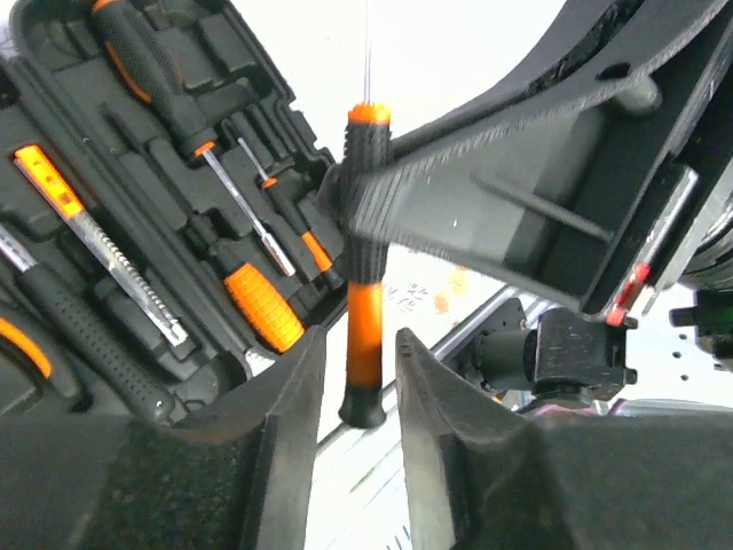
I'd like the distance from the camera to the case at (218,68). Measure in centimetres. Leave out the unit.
30.8
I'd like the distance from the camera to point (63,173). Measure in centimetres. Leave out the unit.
23.1
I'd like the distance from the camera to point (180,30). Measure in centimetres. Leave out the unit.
29.1
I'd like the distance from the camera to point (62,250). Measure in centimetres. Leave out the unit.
23.4
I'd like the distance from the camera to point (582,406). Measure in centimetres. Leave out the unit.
37.8
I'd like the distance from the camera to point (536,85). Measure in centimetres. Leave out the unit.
13.1
